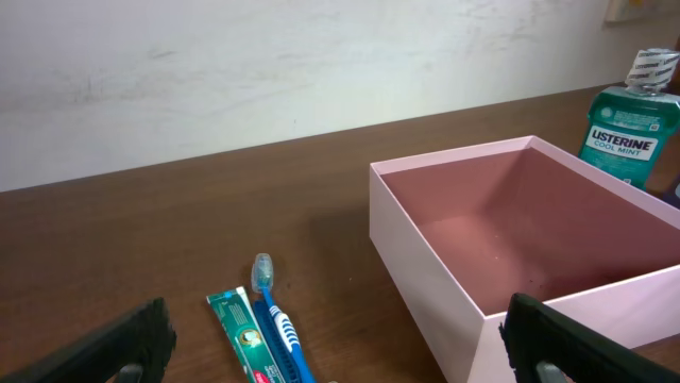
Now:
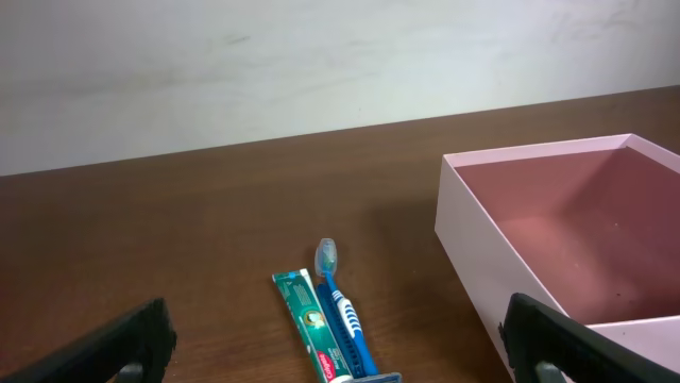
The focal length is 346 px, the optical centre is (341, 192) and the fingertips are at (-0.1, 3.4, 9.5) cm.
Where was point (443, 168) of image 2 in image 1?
[371, 176]
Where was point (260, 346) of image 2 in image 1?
[196, 373]
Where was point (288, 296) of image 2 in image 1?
[223, 317]
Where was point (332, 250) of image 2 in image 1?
[267, 265]
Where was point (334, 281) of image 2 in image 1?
[271, 296]
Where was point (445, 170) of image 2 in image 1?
[373, 178]
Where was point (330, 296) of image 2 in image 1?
[268, 312]
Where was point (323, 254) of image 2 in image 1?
[259, 270]
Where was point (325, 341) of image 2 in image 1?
[261, 359]
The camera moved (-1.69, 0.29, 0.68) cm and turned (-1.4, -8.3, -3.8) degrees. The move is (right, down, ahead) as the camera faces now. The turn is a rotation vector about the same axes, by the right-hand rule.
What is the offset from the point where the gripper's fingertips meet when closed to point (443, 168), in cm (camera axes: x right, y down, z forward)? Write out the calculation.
In image 1: (371, 176)
Lens distortion: small
Corrected for the turn = (371, 176) rotated by (1.4, 8.3, 3.8) degrees = (424, 171)
Parallax in x = 424 - 443 = -19 px
Pixels from centre = 424 - 341 = 83 px
Depth = (focal length × move right - pixels from centre × move ahead) / parallax = (346 × (-1.69) - 83 × 0.68) / (-19) = (-584.74 - 56.44) / (-19) = -641.18 / (-19) = 33.7 cm
Right of the camera = (x - centre x) × depth / focal length = (443 - 341) × 33.7 / 346 = 9.9 cm
Down from the camera = (y - centre y) × depth / focal length = (168 - 192) × 33.7 / 346 = -2.3 cm
Offset = (right, down, depth) - fingertips = (9.9, -2.3, 33.7) - (-0.1, 3.4, 9.5) = (10.0, -5.7, 24.2) cm
Between the fingers? no
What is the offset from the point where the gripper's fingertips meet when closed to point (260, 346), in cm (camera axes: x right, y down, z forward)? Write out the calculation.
In image 1: (196, 373)
Lens distortion: small, but there's too little parallax to triangulate reliably
Depth by eye ≈ 27.1 cm
Right of the camera = (x - centre x) × depth / focal length = (260 - 341) × 27.1 / 346 = -6.3 cm
Down from the camera = (y - centre y) × depth / focal length = (346 - 192) × 27.1 / 346 = 12.1 cm
Offset = (right, down, depth) - fingertips = (-6.3, 12.1, 27.1) - (-0.1, 3.4, 9.5) = (-6.2, 8.7, 17.6) cm
Between the fingers? no
